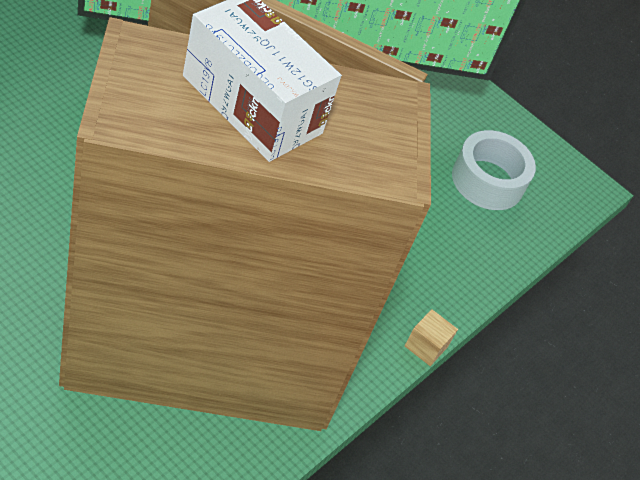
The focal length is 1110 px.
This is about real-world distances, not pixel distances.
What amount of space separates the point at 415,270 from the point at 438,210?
115mm

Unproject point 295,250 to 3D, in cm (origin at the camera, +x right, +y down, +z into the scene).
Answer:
(-2.2, 1.0, 101.6)

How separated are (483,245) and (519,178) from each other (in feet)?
0.356

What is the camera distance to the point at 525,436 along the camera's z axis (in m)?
2.049

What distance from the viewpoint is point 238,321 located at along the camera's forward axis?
1109mm

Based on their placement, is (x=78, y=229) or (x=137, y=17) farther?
(x=137, y=17)

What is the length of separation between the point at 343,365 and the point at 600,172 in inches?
25.84

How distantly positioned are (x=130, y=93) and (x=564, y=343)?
1.436 meters

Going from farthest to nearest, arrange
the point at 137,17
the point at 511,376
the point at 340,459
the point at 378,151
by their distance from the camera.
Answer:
1. the point at 511,376
2. the point at 340,459
3. the point at 137,17
4. the point at 378,151

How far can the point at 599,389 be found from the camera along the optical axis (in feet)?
7.061

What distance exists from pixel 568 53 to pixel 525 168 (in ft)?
4.350

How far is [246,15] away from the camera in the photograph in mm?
948

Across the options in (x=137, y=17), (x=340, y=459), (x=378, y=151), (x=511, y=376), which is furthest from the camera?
(x=511, y=376)

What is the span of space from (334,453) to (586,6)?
1959mm

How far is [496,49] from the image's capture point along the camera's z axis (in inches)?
60.29

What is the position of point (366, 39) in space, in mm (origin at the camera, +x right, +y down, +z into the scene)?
(63, -272, 1514)

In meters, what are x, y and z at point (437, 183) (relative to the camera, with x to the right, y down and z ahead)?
(0.164, -0.079, 1.551)

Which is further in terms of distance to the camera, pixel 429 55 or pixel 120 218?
pixel 429 55

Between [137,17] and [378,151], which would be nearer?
[378,151]

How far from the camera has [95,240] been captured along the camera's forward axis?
40.22 inches

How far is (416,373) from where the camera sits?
1348 millimetres

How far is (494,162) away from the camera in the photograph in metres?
1.598

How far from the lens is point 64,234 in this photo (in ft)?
4.462
